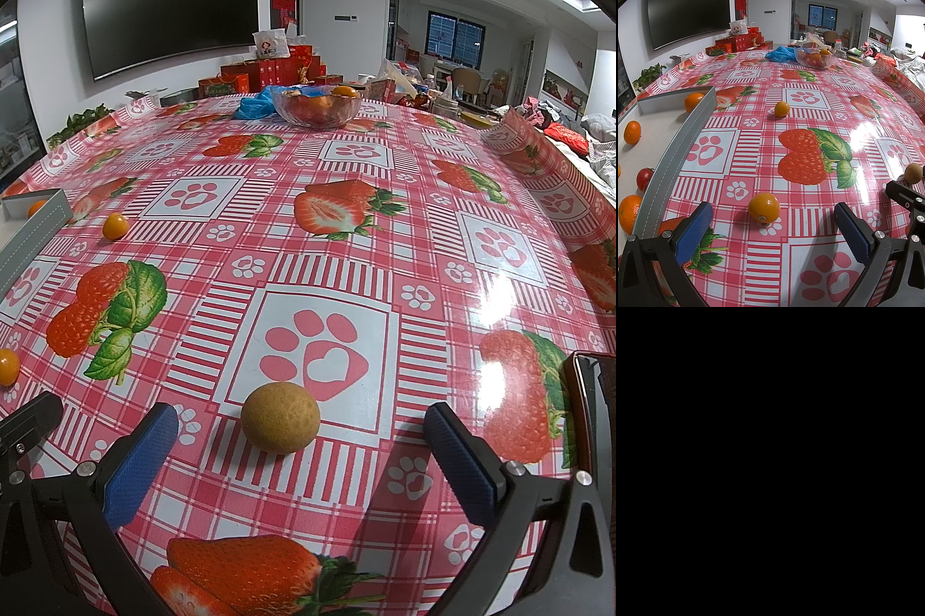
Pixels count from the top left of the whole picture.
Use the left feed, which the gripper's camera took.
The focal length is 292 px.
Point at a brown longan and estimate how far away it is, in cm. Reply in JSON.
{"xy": [280, 417], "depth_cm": 9.0}
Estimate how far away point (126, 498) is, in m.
0.06
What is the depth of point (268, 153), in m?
0.27
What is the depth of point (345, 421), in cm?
11.3
